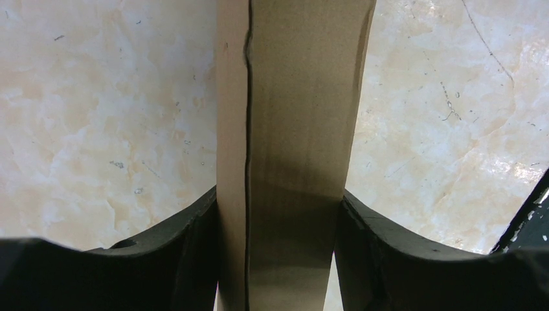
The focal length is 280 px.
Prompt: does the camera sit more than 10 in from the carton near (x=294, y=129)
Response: Nope.

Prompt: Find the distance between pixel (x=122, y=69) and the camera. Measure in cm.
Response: Roughly 18.8 cm.

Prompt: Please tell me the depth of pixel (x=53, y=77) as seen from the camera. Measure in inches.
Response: Roughly 7.5 in.

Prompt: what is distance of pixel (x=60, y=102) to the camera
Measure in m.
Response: Roughly 0.195 m.

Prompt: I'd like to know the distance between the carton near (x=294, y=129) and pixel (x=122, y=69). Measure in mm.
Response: Roughly 150 mm.

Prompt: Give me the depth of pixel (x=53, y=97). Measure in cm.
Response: Roughly 19.4 cm.

